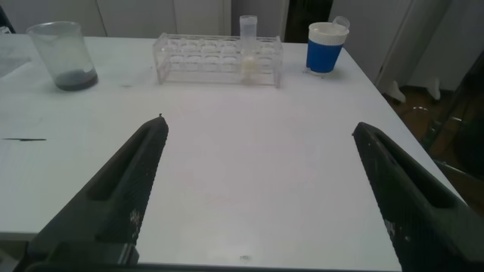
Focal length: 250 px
For this image, determine the depth of the cup at column 56, row 36. I need it in centimetres. Answer in JSON.

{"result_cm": 39.1}

Give me a length estimate for the cup at column 56, row 36. I need it in centimetres. Answer in JSON.

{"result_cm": 12.1}

